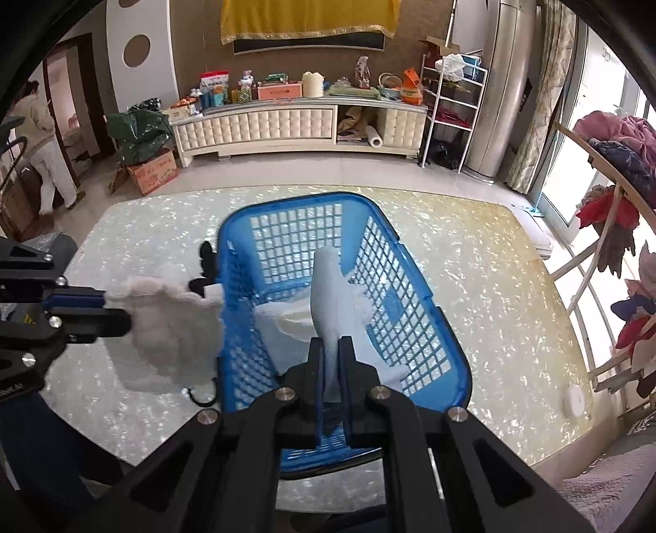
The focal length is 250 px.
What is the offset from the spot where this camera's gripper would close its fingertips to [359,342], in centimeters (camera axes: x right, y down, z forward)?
(1.5, -0.4, -0.2)

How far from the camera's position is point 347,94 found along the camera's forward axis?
1197 millimetres

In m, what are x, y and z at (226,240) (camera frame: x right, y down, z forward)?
(-0.103, -0.039, 0.235)

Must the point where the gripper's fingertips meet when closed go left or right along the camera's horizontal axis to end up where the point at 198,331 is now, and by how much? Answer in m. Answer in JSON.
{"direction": "left", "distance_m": 0.079}

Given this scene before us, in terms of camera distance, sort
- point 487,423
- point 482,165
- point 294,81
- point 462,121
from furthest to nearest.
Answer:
1. point 482,165
2. point 462,121
3. point 294,81
4. point 487,423

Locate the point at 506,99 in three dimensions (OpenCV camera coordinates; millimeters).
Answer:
(1126, -1142, 973)

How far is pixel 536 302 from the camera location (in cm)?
33.8

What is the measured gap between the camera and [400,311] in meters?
0.228

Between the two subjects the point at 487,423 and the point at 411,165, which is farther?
the point at 411,165

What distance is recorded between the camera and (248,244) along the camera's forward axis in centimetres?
28.0

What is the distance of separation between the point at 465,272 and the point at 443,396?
0.910 feet

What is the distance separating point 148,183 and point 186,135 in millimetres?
407

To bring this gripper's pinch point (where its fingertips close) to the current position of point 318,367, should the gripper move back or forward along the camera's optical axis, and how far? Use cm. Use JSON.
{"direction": "back", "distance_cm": 3.8}

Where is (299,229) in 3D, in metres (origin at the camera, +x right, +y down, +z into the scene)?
(-0.035, -0.059, 0.292)

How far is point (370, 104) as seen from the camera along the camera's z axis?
121.1 centimetres

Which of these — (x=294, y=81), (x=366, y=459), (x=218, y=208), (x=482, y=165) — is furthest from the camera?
(x=482, y=165)

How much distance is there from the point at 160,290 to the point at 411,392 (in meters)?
0.215

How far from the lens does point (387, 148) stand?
1446mm

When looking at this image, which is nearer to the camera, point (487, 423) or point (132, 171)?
point (487, 423)

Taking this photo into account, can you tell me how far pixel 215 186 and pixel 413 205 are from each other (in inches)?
47.61

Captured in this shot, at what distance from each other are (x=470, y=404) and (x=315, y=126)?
156.2 cm

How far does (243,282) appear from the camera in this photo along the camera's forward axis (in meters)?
0.266

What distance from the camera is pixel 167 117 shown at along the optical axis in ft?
3.466

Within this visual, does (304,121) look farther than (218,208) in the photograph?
Yes

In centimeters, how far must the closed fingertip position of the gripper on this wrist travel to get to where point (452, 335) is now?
10.3

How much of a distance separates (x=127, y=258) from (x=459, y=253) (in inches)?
25.07

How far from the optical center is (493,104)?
41.43 inches
